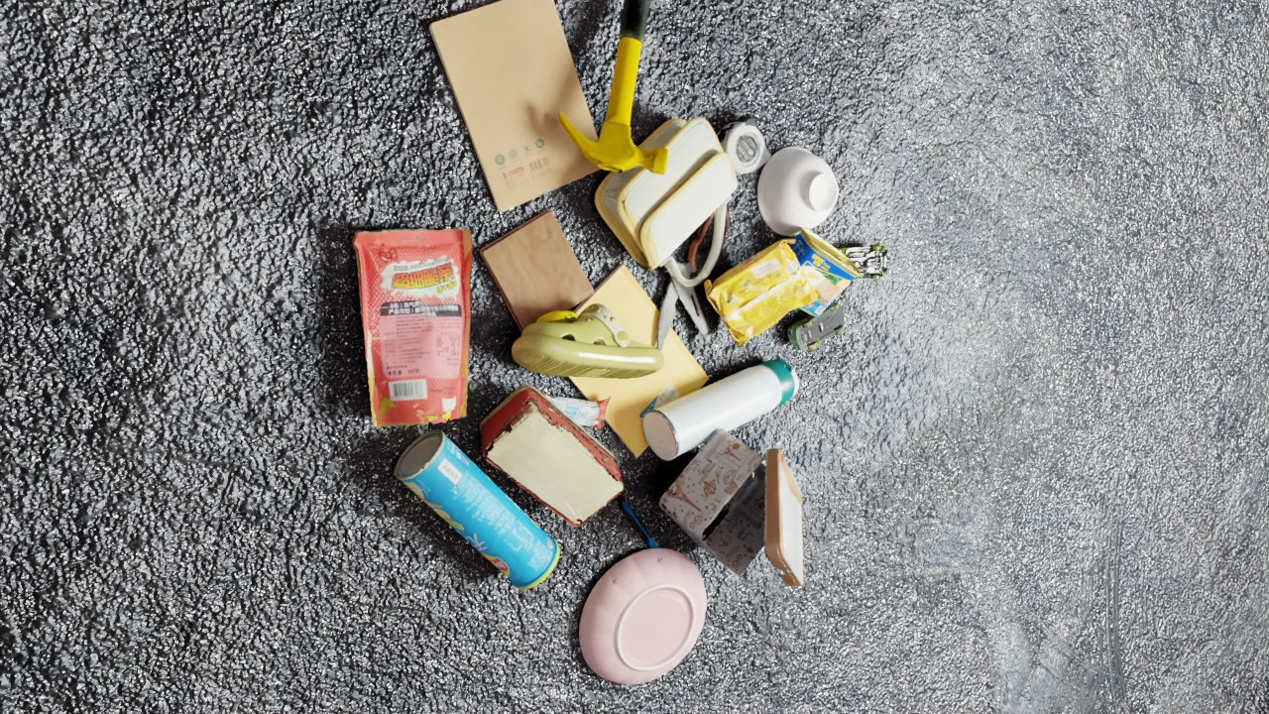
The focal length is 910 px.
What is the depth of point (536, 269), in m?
1.035
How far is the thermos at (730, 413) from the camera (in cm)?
118.0
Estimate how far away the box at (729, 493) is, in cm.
114.5
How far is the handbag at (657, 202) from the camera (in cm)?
108.8
